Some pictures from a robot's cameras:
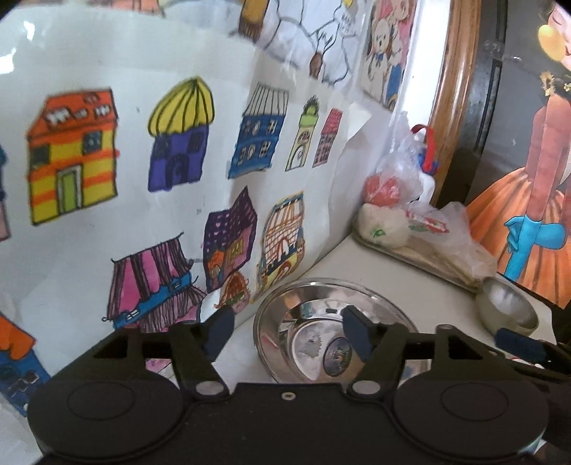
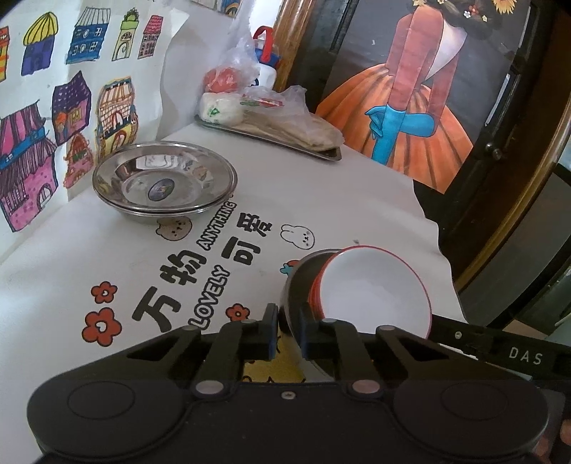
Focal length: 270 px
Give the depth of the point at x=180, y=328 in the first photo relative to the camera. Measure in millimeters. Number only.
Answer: 91
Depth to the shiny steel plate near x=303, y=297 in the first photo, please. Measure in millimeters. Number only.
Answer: 269
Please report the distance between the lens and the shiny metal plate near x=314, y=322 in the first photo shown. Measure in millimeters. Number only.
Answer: 258
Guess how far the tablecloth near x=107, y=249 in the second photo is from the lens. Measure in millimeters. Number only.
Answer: 199
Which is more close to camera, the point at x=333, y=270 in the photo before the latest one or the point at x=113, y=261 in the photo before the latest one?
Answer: point at x=113, y=261 in the photo before the latest one
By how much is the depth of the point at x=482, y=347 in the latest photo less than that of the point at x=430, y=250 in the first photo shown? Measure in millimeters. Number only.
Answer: 272
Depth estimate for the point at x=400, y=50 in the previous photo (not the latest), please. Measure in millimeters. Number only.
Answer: 344
